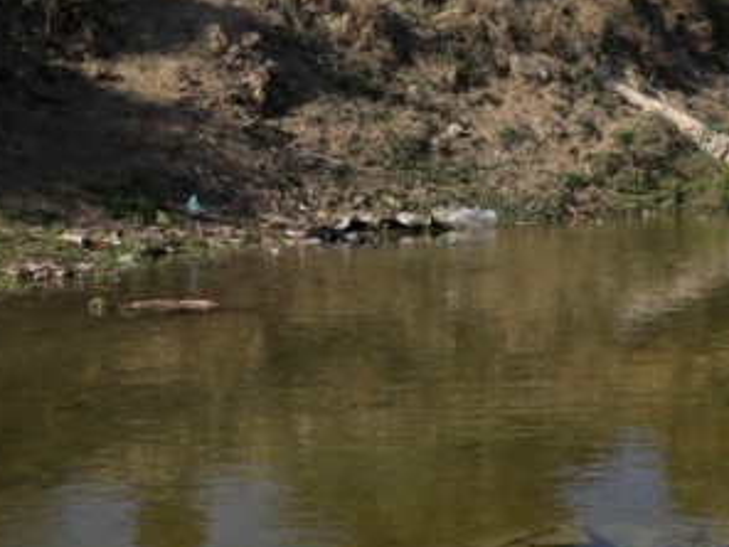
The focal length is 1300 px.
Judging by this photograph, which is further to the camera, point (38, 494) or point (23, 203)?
point (23, 203)

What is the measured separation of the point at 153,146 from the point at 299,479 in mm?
10744

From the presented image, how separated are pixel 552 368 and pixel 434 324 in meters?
1.84

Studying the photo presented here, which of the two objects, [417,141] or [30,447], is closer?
[30,447]

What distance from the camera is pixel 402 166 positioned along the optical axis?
62.0 feet

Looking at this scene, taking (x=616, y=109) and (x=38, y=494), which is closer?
(x=38, y=494)

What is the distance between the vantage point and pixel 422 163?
1921cm

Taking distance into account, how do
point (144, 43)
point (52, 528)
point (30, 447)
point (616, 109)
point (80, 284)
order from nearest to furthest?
point (52, 528)
point (30, 447)
point (80, 284)
point (144, 43)
point (616, 109)

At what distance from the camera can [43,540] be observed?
575 centimetres

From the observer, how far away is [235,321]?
10518 millimetres

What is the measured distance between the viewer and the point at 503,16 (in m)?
23.5

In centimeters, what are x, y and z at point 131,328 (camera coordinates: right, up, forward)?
(-169, -39, 1015)

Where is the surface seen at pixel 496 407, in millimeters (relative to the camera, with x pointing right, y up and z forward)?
(788, -793, 7771)

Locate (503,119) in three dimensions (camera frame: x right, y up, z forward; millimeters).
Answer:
(2277, 2530, 21188)

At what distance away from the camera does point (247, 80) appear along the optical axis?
1899 centimetres

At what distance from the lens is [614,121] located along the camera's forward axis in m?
22.4

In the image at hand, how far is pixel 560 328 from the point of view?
10215 mm

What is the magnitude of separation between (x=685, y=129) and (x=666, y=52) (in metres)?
5.38

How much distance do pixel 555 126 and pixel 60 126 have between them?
8.46 m

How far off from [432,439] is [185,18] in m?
13.7

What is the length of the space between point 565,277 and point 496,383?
4.86 meters

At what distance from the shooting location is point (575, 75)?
76.5ft

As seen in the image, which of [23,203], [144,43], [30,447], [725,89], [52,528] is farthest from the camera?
[725,89]
